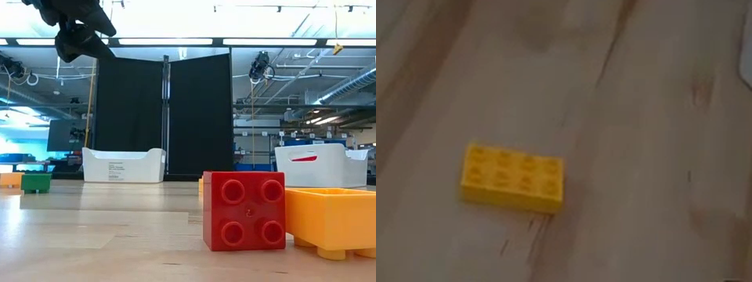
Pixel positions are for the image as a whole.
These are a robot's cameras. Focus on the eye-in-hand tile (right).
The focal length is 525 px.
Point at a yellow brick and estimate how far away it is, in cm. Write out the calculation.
Location: (512, 179)
Edges: (461, 171), (563, 188)
Apparent span = sqrt((563 - 461)^2 + (188 - 171)^2) = 103 px
Physical span: about 6.4 cm
Depth = focal length * physical span / apparent span = 525 * 6.4 / 103 = 32.6 cm
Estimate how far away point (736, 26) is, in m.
0.478
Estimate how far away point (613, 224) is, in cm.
35.2
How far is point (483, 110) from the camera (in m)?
0.373
